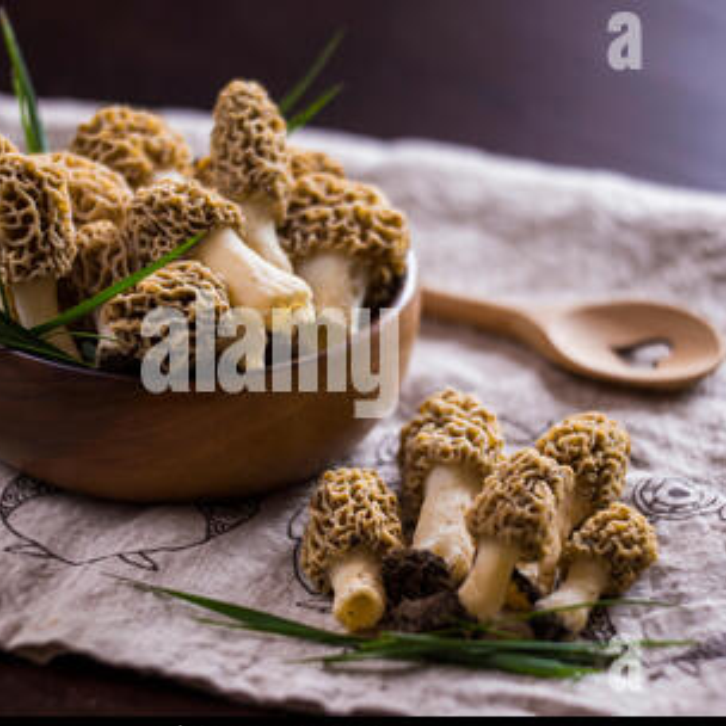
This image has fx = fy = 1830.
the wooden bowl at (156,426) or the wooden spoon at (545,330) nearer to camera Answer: wooden bowl
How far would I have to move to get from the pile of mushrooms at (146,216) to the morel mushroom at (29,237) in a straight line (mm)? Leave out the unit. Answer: 35
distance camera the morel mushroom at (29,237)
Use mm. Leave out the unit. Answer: 515
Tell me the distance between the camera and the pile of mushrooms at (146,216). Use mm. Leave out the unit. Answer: 527
